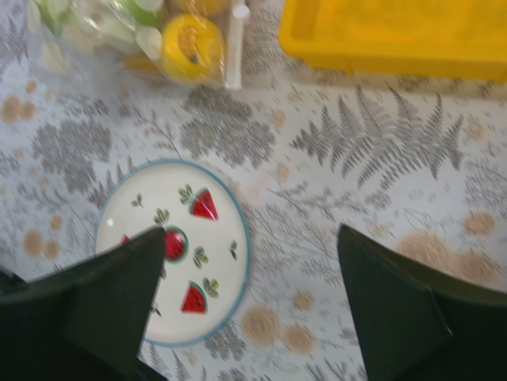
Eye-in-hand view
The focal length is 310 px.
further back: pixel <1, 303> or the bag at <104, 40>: The bag at <104, 40>
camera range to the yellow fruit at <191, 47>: 10.8 inches
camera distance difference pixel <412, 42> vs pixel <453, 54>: 2.6 inches
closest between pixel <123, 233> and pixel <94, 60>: Pixel <94, 60>
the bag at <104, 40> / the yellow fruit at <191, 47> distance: 3.4 inches
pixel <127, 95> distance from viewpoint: 16.1 inches
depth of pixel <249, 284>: 13.1 inches
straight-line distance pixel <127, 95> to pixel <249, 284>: 11.4 inches
